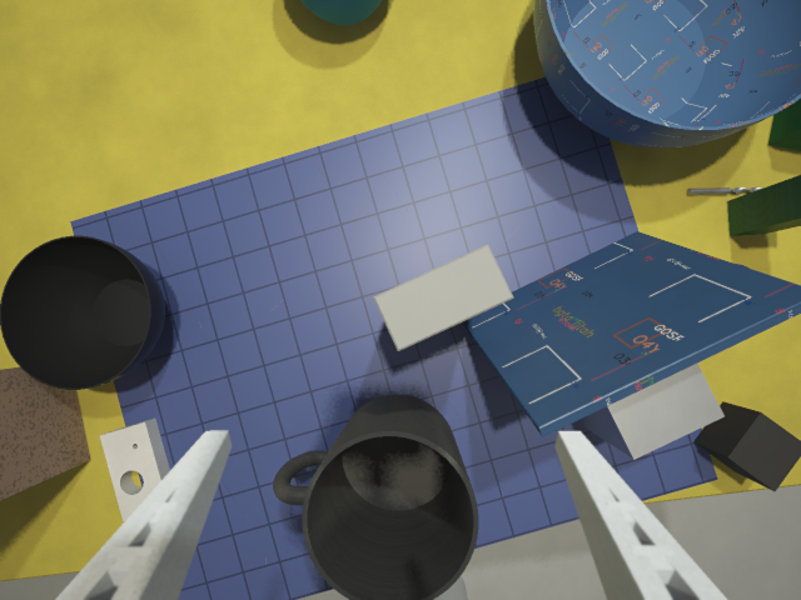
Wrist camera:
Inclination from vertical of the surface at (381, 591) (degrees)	0
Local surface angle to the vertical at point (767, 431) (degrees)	90
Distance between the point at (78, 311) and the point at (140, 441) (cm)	11.1
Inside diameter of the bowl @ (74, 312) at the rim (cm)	10.0
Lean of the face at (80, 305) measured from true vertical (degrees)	41
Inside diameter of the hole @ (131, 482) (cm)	1.8
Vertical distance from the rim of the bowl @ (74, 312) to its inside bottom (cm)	5.3
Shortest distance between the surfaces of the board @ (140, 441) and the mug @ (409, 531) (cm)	10.9
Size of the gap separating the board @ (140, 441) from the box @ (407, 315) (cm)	20.3
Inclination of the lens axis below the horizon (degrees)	88
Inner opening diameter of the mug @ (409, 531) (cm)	8.6
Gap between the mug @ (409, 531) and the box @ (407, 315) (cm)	4.5
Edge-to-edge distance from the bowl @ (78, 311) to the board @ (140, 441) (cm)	4.2
